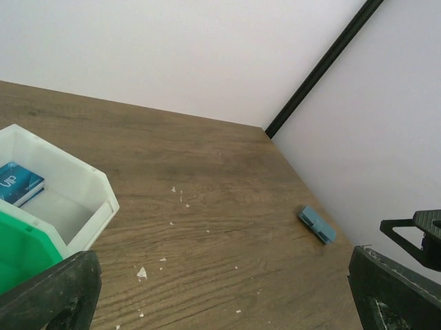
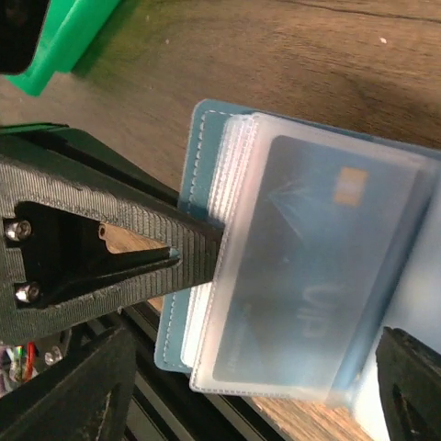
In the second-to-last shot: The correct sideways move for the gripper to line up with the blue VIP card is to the left.
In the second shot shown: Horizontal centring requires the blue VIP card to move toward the left.
